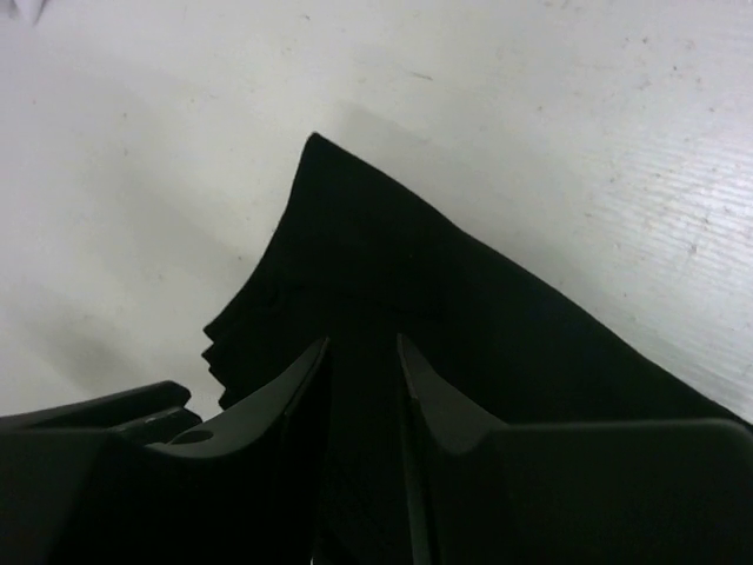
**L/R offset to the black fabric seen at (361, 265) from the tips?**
Left 0.3 centimetres.

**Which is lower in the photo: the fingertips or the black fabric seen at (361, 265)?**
The fingertips.

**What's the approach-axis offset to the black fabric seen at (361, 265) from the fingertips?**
7.1 centimetres.

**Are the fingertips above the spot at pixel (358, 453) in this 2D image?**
Yes.

